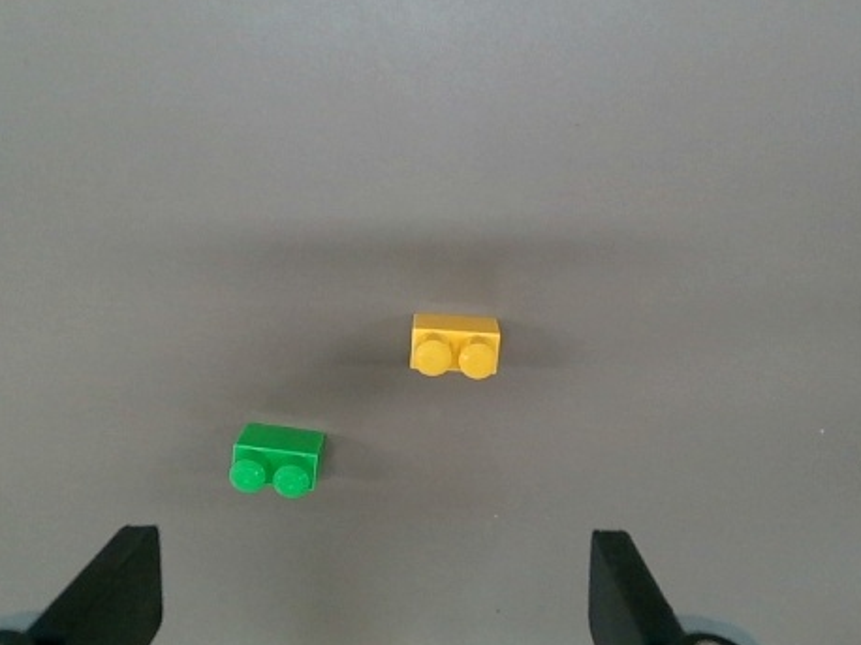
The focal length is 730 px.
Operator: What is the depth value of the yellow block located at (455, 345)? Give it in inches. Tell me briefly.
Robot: The estimated depth of the yellow block located at (455, 345) from the camera is 20.2 in.
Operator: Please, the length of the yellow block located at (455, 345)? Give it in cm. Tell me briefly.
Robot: The actual length of the yellow block located at (455, 345) is close to 6.3 cm.
